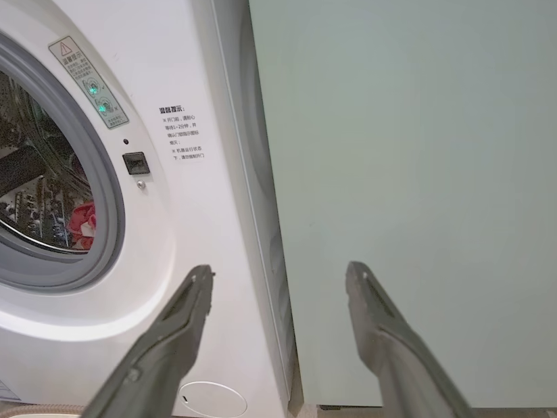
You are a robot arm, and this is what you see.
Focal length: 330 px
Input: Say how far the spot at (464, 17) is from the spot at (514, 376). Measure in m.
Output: Close to 0.435 m.
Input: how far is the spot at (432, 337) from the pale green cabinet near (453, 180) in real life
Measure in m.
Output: About 0.208 m.
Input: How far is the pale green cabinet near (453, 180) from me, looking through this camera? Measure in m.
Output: It's roughly 0.292 m from the lens.
